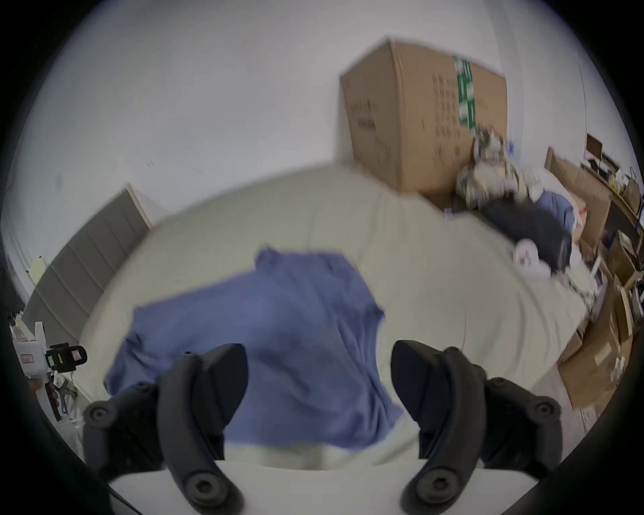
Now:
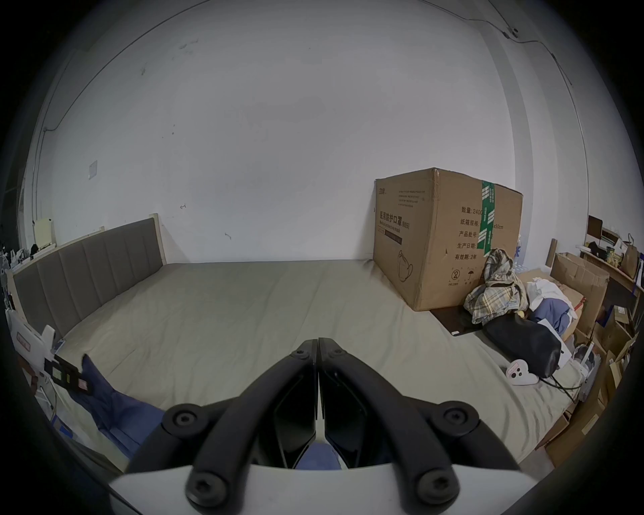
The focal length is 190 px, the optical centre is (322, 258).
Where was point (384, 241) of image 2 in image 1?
[360, 134]
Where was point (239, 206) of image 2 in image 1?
[202, 140]
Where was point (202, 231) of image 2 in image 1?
[174, 178]
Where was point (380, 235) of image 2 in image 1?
[355, 129]
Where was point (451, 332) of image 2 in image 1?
[444, 212]
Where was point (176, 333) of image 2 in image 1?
[163, 276]
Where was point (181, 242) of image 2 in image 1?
[159, 198]
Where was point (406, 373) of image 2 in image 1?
[394, 254]
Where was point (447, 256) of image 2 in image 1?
[426, 131]
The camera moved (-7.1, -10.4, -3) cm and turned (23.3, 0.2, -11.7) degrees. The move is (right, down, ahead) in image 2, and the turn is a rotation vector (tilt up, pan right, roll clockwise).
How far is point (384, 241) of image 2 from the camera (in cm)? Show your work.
In image 1: (360, 134)
Lens distortion: too large to triangulate
Depth ~ 96.5 cm
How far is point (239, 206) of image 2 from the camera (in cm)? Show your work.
In image 1: (202, 140)
Lens distortion: too large to triangulate
Depth ~ 106.4 cm
